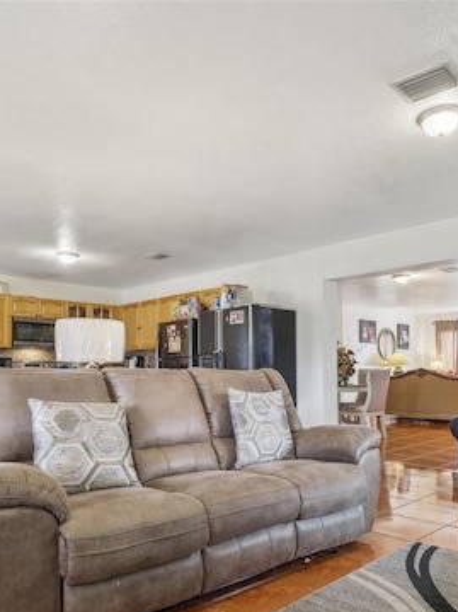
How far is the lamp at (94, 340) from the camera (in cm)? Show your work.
Edge pixels: (54, 340), (125, 340)
Actual size ≈ 38.8 cm
Size in pixels = 125 − 54 = 71 px
Focal length ≈ 500 px
Distance = focal length × actual size / size in pixels = 500 × 38.8 / 71 = 273.2 cm
